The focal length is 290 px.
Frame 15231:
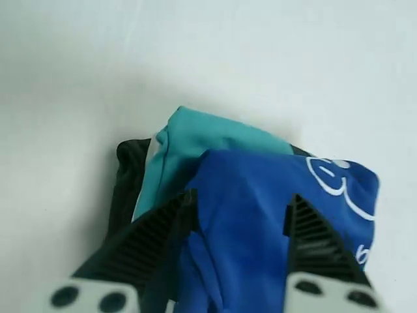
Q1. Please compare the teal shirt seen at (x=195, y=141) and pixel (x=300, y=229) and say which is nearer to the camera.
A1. Pixel (x=300, y=229).

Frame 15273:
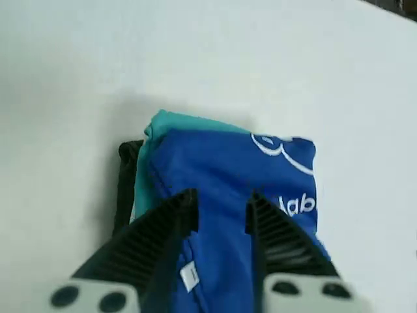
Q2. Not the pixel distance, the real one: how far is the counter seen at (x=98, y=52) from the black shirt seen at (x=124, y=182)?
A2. 119 millimeters.

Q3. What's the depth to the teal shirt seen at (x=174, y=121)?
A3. 216 millimeters.

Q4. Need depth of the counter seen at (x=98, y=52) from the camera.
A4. 263 millimeters.

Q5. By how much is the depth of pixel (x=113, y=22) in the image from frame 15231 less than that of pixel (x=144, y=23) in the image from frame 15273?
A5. 75 millimeters.

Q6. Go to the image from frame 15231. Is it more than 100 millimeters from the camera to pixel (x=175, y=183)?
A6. Yes.

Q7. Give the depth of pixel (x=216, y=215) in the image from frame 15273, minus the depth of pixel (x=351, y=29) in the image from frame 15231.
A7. -51 millimeters.

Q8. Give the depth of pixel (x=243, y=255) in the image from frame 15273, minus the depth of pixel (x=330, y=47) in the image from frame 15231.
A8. -50 millimeters.

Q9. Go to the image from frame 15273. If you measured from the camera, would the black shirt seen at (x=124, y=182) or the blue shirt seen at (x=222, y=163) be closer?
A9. The blue shirt.

